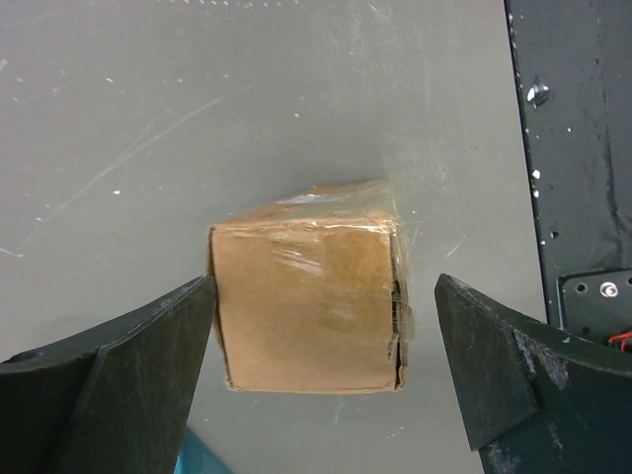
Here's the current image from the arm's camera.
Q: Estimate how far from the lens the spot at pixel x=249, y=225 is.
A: Maybe 5.7 inches.
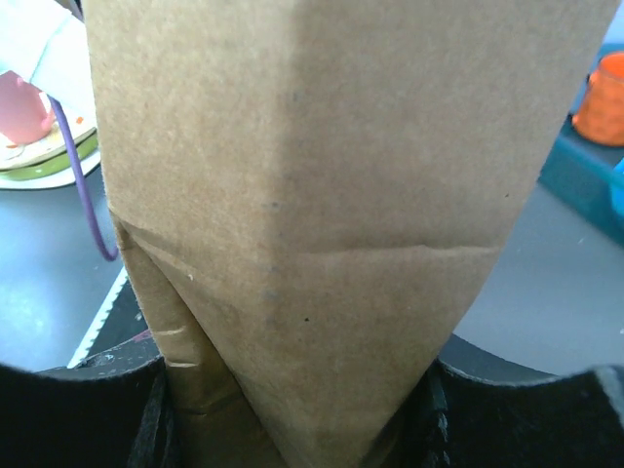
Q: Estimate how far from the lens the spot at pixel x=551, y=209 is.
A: Maybe 17.2 inches.
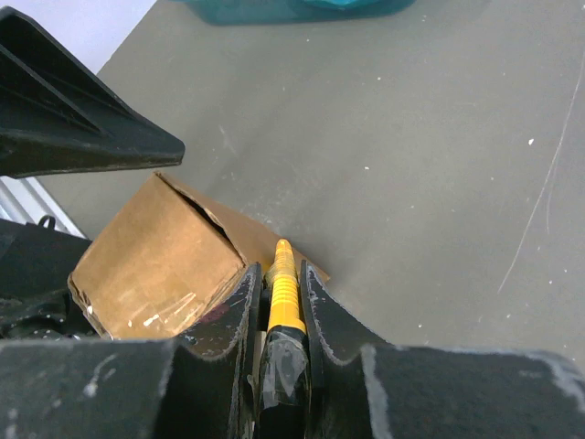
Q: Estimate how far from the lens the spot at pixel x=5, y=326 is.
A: Maybe 11.9 inches.
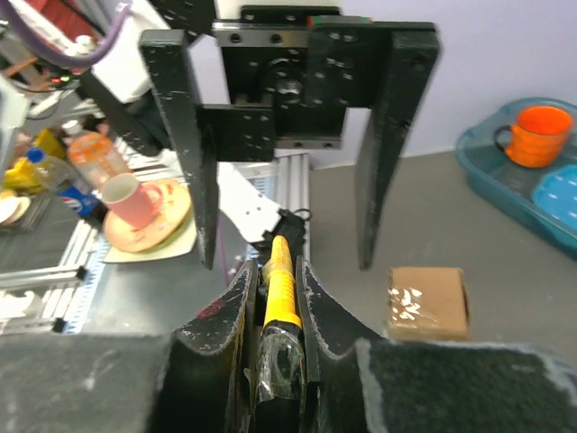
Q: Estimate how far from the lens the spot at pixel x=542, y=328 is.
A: Maybe 20.5 inches.
